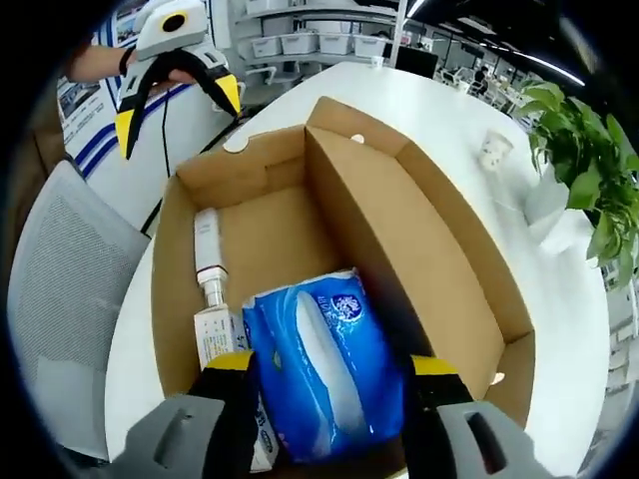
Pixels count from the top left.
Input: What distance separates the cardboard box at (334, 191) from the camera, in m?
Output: 0.171
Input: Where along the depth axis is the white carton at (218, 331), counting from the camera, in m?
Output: 0.118
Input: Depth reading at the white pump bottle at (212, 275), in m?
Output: 0.171
